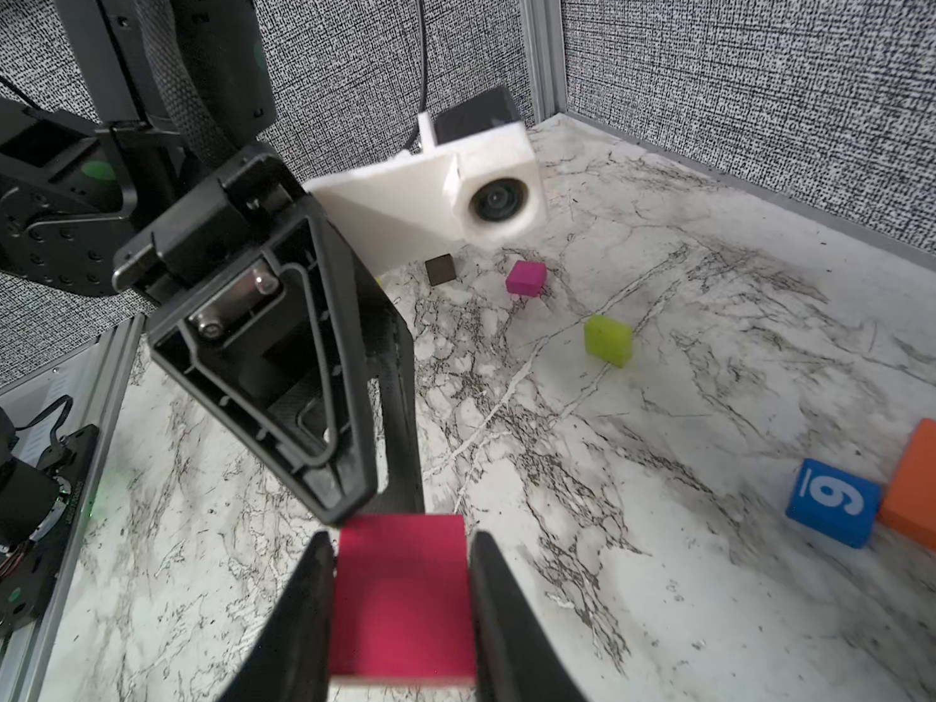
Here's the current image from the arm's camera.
If the blue numbered cube at (832, 502) should be pushed toward the crimson wood block at (400, 594), do the fingers go on its left or right side in the camera image?
Answer:
right
If some code reports x(the blue numbered cube at (832, 502)) > x(the crimson wood block at (400, 594)) for this photo, which way across the image, right or left, does its x-axis run?
Answer:
right
Towing the blue numbered cube at (832, 502) and the crimson wood block at (400, 594) away from the lens together, is the crimson wood block at (400, 594) the trailing one?
Answer:
yes
